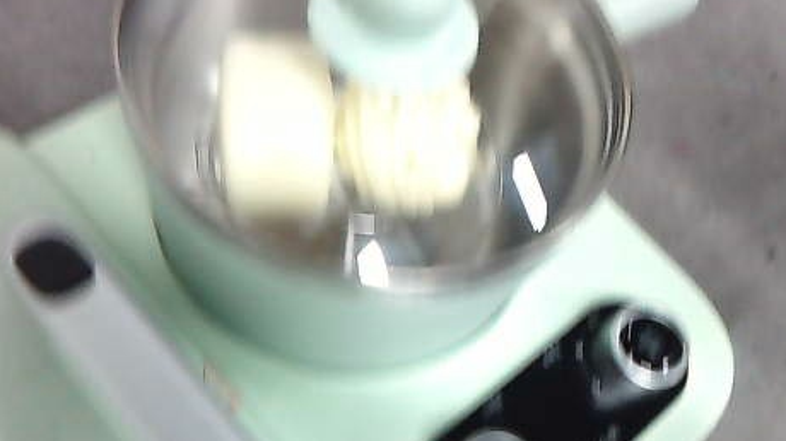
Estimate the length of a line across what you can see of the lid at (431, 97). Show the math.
Real size ≈ 15.7 cm
Edge pixels: (123, 97), (629, 97)
Size in pixels = 629 − 123 = 506 px
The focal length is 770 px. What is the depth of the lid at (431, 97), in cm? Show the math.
Distance from the camera = focal length × real size / size in pixels = 770 × 15.7 / 506 = 23.9 cm
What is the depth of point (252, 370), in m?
0.29
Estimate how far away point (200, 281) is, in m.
0.26
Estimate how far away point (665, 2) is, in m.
0.31
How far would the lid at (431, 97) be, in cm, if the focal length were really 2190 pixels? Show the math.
Distance from the camera = focal length × real size / size in pixels = 2190 × 15.7 / 506 = 68.0 cm
